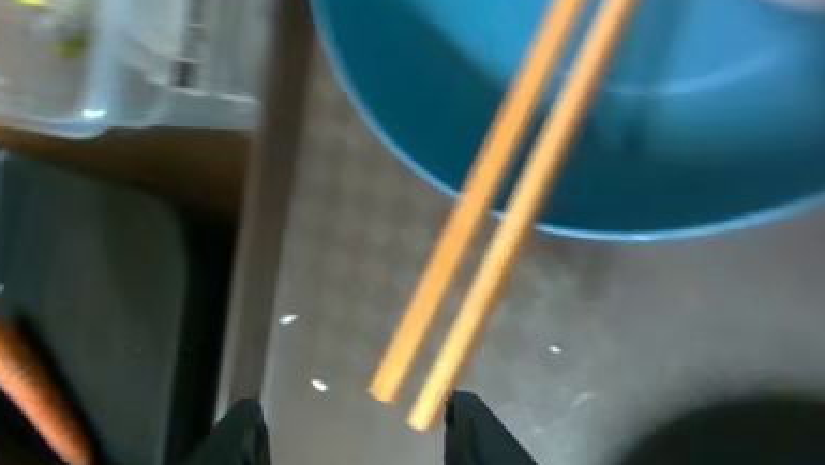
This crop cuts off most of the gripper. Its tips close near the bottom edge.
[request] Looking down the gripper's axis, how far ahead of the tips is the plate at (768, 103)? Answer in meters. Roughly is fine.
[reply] About 0.11 m
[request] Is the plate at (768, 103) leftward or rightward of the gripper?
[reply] Right
